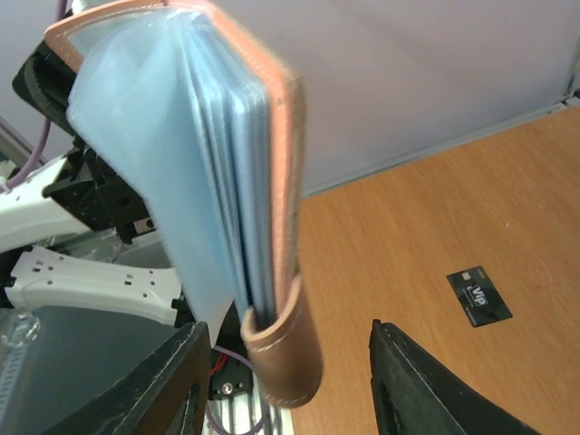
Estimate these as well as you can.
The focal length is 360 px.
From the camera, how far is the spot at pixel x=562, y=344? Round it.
about 43 centimeters
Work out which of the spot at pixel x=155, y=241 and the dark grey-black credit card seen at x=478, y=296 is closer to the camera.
the dark grey-black credit card seen at x=478, y=296
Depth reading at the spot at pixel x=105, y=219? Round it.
about 31 centimeters
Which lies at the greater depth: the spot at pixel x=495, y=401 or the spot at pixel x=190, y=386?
the spot at pixel x=495, y=401
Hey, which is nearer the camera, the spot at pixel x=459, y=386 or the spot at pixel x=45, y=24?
the spot at pixel x=459, y=386
